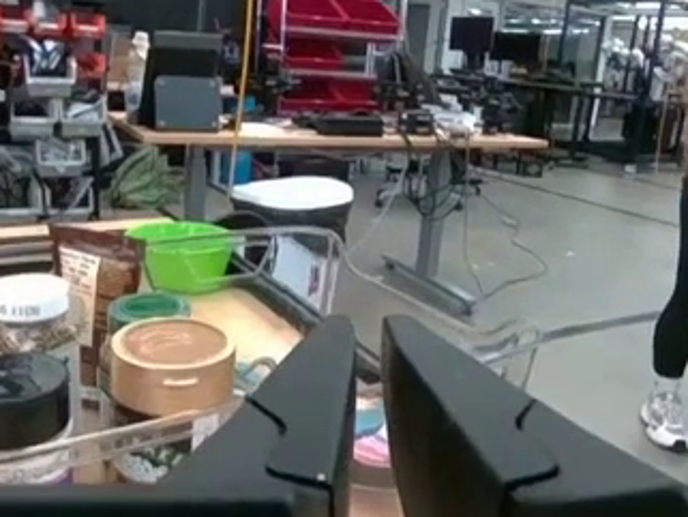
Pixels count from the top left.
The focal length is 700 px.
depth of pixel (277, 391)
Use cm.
The camera is 7.7 cm from pixel (277, 391).

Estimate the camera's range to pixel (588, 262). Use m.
3.923 m from the camera.

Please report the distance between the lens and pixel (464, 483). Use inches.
Close to 2.8 in.

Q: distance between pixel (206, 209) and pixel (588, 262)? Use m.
Estimated: 2.178 m.

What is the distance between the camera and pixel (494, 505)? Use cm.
It's about 6.3 cm away.

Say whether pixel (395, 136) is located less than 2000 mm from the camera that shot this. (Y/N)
N

